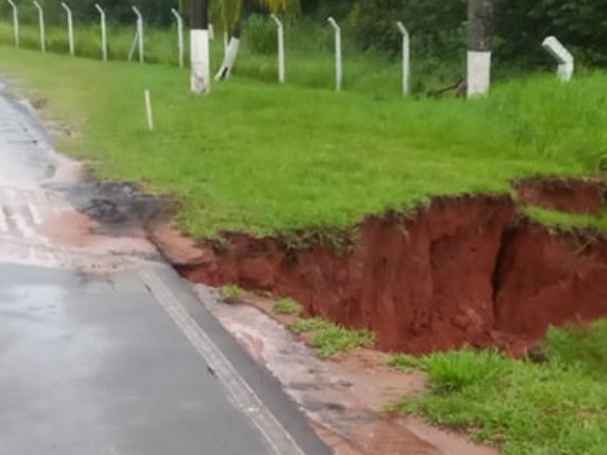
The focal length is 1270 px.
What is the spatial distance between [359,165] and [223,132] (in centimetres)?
320

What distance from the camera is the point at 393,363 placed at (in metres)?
7.34

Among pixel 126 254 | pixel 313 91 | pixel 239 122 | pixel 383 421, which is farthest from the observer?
pixel 313 91

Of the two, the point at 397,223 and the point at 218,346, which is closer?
the point at 218,346

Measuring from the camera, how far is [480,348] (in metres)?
11.2

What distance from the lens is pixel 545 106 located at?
15866 mm

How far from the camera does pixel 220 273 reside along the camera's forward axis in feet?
31.8

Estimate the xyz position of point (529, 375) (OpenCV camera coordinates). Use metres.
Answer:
(1.23, 0.81, 6.85)

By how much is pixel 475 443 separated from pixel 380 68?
20.6 m

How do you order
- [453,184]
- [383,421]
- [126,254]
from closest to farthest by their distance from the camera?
[383,421] < [126,254] < [453,184]

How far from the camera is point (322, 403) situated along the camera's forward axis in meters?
6.57

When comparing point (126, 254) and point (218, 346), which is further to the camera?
point (126, 254)

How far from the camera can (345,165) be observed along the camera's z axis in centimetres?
1293

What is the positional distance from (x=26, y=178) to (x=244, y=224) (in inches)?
151

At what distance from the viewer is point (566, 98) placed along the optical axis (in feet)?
52.4

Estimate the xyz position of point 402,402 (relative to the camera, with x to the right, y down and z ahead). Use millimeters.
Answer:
(512, 902, 6519)

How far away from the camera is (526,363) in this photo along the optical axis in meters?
7.31

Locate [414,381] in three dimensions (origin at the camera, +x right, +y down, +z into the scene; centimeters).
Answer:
(61, 85, 695)

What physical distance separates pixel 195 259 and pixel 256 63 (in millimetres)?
16807

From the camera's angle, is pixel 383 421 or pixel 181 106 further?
pixel 181 106

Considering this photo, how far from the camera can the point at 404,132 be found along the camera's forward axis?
15.5m

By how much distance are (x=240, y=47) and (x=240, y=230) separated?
19338mm

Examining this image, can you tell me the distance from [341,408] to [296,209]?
4.53 meters
